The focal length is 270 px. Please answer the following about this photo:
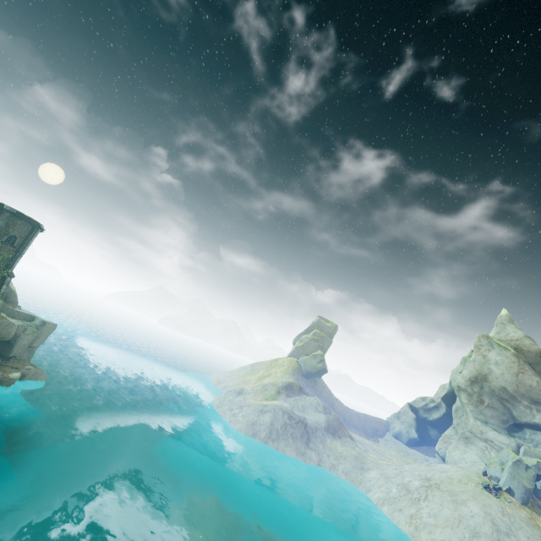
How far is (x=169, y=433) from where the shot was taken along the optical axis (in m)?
39.0

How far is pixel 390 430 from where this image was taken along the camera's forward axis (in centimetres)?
5809

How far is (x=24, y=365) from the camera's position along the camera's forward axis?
27.4 meters

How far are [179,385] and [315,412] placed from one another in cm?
3644

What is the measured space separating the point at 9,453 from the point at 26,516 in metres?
8.37

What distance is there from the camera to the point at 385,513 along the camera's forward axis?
29.2 metres

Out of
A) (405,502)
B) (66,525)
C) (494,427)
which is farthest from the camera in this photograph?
(494,427)

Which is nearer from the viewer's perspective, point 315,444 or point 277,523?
point 277,523

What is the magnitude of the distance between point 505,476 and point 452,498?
707 centimetres

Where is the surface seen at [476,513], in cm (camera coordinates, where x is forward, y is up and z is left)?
(2627, -2360, -1999)

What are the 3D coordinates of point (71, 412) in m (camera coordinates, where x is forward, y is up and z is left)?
(42.78, -22.39, 31.48)

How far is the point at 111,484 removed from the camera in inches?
1161

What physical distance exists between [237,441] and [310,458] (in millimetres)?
10223

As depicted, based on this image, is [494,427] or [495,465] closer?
[495,465]

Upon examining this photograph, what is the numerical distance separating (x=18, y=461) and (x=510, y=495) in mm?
50091

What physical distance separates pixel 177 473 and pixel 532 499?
38.4 m

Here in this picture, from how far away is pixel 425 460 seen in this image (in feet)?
166

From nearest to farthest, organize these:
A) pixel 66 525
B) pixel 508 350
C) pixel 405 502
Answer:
pixel 66 525 → pixel 405 502 → pixel 508 350

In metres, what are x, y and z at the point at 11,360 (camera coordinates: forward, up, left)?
(27.94, -9.30, 26.76)

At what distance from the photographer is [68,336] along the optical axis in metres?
74.4

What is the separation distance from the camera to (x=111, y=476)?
3062cm

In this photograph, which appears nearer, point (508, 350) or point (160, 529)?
point (160, 529)

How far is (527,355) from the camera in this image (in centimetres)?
4309
